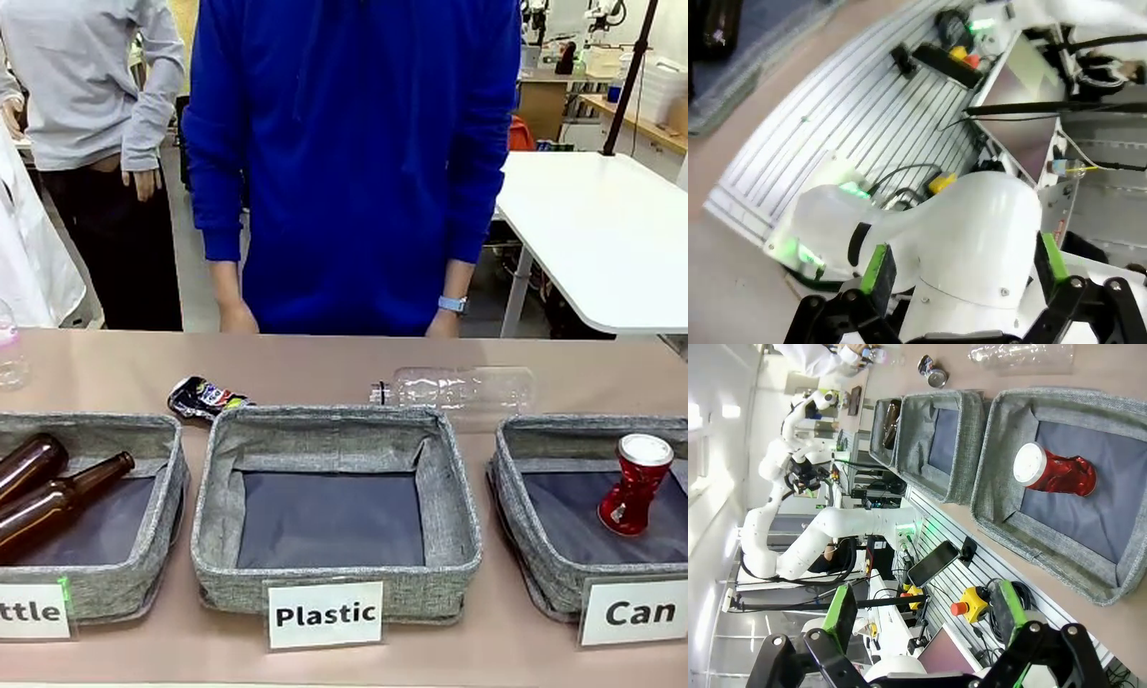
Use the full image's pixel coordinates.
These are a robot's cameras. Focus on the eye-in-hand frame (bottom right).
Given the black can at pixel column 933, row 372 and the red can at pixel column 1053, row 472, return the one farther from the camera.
The black can
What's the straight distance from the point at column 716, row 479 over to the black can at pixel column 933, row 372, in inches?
About 150.0in
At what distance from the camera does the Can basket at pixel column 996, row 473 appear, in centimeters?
About 43.1cm
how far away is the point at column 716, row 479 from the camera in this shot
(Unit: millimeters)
About 2967mm
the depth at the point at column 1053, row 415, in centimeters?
About 34.6cm
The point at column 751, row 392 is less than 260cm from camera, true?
No
